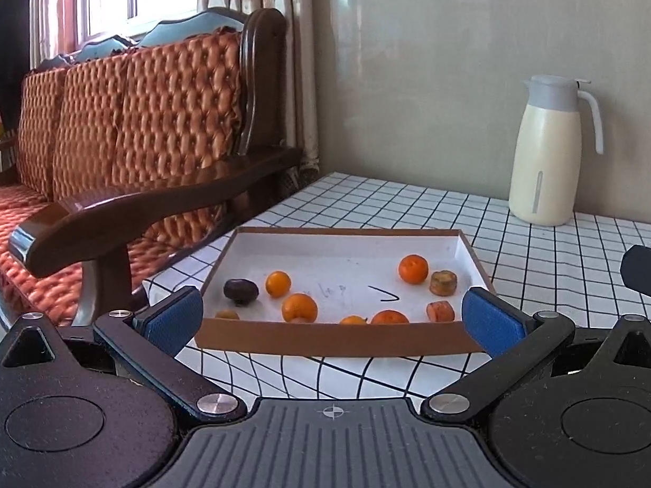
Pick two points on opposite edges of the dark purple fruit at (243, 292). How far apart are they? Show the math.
Physical size ≈ 4.2 cm
Edges: (223, 292), (258, 292)
Size in pixels = 258 - 223 = 35 px
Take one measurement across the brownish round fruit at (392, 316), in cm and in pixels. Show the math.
Physical size ≈ 3.5 cm
Edges: (372, 317), (405, 316)
Size in pixels = sqrt((405 - 372)^2 + (317 - 316)^2) = 33 px
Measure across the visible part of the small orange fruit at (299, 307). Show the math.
Physical size ≈ 3.9 cm
Edges: (281, 307), (317, 308)
Size in pixels = sqrt((317 - 281)^2 + (308 - 307)^2) = 36 px
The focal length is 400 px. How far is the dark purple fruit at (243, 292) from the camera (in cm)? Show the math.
Depth = focal length * physical size / size in pixels = 400 * 4.2 / 35 = 48.0 cm
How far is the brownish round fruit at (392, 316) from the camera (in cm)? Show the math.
Depth = focal length * physical size / size in pixels = 400 * 3.5 / 33 = 42.4 cm
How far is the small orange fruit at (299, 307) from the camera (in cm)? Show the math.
Depth = focal length * physical size / size in pixels = 400 * 3.9 / 36 = 43.3 cm
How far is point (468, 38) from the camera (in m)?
0.752
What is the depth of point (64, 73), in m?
1.263
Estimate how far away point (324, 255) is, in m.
0.569
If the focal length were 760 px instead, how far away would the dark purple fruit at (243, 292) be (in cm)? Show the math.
Depth = focal length * physical size / size in pixels = 760 * 4.2 / 35 = 91.2 cm
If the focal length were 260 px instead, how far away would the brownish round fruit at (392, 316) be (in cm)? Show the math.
Depth = focal length * physical size / size in pixels = 260 * 3.5 / 33 = 27.6 cm
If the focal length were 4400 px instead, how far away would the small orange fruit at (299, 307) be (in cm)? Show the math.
Depth = focal length * physical size / size in pixels = 4400 * 3.9 / 36 = 476.7 cm
